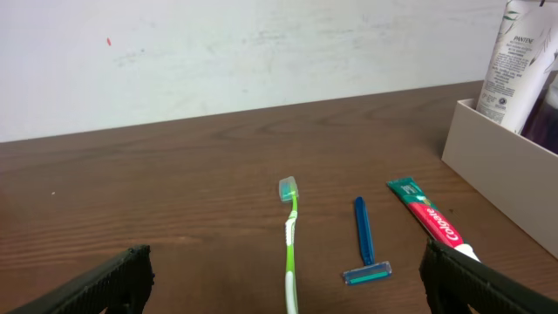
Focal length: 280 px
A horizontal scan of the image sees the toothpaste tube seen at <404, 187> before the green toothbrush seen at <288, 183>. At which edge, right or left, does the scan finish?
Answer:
Left.
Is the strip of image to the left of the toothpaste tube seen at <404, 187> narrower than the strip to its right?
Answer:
No.
